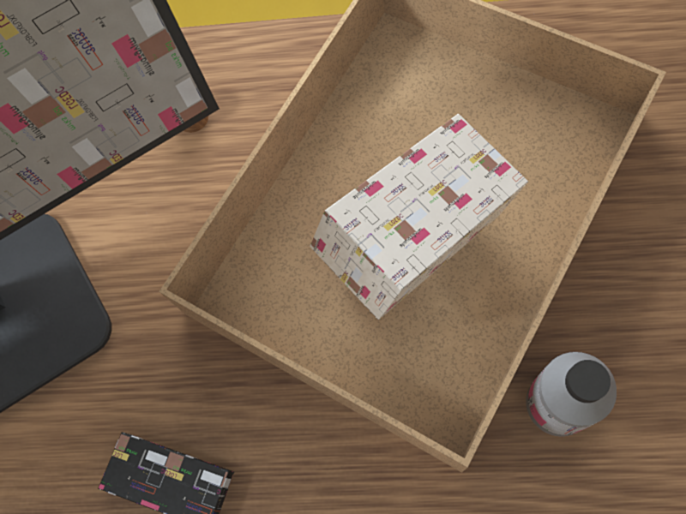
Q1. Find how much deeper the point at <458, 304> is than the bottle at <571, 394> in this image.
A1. 14.3 cm.

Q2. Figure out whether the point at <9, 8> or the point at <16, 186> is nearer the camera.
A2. The point at <9, 8>.

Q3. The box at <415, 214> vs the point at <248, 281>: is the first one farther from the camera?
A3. No.

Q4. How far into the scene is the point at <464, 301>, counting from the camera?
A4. 67.0 cm.

